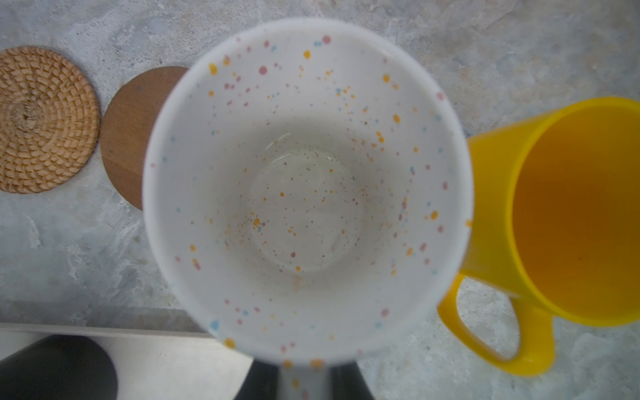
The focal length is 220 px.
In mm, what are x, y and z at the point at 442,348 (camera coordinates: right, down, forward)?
(118, 117, 188)

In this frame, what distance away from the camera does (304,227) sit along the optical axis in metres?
0.145

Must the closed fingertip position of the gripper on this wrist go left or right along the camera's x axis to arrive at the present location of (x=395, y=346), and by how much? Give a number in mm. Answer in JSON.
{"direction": "right", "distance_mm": 79}

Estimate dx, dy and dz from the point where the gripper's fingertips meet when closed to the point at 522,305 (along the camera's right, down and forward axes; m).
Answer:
(0.101, -0.006, 0.008)

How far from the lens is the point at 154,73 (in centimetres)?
17.4

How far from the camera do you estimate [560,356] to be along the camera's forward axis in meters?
0.192

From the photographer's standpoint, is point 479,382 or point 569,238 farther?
point 479,382

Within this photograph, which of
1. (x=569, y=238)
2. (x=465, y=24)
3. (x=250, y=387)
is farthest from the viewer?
(x=465, y=24)

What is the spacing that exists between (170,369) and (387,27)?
12.45 inches

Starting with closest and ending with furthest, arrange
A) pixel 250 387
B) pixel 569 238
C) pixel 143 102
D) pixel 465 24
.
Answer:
1. pixel 250 387
2. pixel 569 238
3. pixel 143 102
4. pixel 465 24

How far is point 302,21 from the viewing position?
2.42 inches

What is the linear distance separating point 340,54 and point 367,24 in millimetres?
165

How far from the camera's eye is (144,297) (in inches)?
7.10

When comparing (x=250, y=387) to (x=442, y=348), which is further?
(x=442, y=348)

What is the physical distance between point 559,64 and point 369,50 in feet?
0.831

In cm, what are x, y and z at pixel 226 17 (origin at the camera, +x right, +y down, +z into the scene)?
(-6.3, -14.3, 18.7)

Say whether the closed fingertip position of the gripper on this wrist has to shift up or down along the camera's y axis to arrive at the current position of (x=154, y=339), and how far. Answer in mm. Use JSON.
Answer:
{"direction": "down", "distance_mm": 52}

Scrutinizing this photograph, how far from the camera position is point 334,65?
0.071 metres

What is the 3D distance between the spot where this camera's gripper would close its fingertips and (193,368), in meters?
0.139

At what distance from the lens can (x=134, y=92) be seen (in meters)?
0.173

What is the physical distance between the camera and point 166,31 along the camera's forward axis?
0.185m

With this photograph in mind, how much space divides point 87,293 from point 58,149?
4.27 inches

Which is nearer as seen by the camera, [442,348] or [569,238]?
[569,238]

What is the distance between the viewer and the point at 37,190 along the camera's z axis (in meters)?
0.174

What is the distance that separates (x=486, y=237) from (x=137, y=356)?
0.242m

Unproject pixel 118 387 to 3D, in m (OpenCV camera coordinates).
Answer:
(-0.143, 0.137, 0.175)
